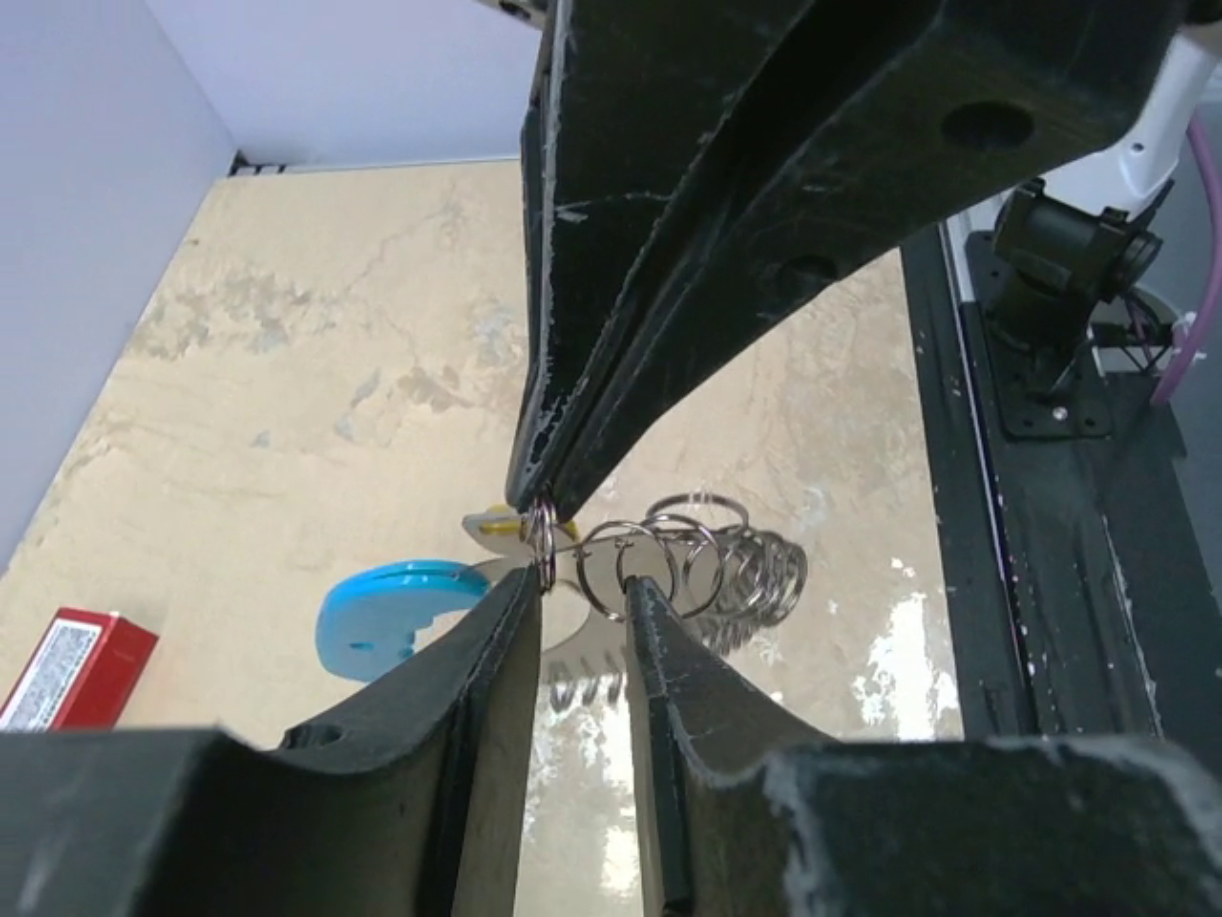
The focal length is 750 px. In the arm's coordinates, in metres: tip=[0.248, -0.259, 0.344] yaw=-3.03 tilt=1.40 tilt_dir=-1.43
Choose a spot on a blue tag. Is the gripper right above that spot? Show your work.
Blue tag: at (371, 616)
Where the gripper would land: (695, 808)
Gap right in the image ≈ -0.055 m
Gap up in the image ≈ 0.004 m
Image right, in the arm's axes = (cos(yaw), sin(yaw)) = (cos(-3.03), sin(-3.03)) = (-0.994, -0.111)
Image up, in the arm's axes = (-sin(yaw), cos(yaw)) = (0.111, -0.994)
Move = gap right × image right + gap up × image up = -0.055 × (-0.994, -0.111) + 0.004 × (0.111, -0.994) = (0.055, 0.002) m
New position = tip + move = (0.248, -0.259) + (0.055, 0.002) = (0.303, -0.257) m
Distance to move = √(0.055² + 0.002²) = 0.055 m
Lined up (within 0.02 m)? 0.055 ≥ 0.02, so no
